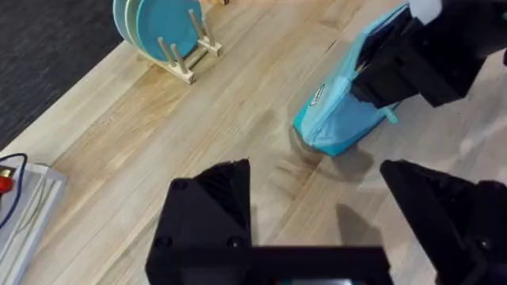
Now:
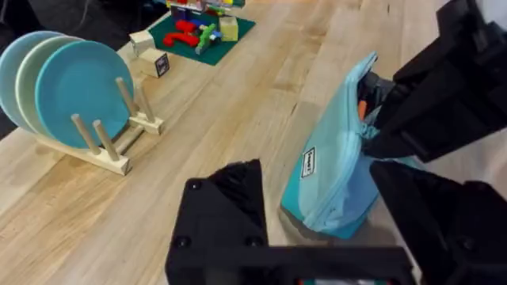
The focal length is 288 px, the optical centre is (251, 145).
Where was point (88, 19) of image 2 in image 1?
out of view
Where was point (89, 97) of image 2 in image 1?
[170, 24]
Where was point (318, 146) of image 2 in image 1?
[326, 83]
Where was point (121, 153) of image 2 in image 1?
[190, 68]
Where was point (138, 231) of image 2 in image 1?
[194, 123]
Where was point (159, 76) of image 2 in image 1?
[225, 3]
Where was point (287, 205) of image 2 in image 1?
[295, 123]
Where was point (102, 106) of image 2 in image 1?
[178, 31]
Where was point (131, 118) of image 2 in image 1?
[198, 40]
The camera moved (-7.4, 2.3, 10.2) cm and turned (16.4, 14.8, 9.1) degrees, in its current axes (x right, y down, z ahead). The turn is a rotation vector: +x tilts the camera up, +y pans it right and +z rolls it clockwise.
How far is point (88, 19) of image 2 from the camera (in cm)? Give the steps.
Same point in image 1: out of view, so can't triangulate
Depth ≈ 191.1 cm
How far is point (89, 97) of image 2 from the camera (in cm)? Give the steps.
Same point in image 1: (170, 24)
Lens distortion: small
With the camera's turn undone = (170, 24) rotated by (-16.4, -14.8, -9.1) degrees = (78, 125)
Shift in y = 125 - 97 = 28 px
Pixels from centre = 125 - 145 = -20 px
Depth = (focal length × move down - pixels from centre × move ahead) / shift = (288 × 2.3 - (-20) × 10.2) / 28 = (662.4 - (-204)) / 28 = 866.4 / 28 = 30.9 cm
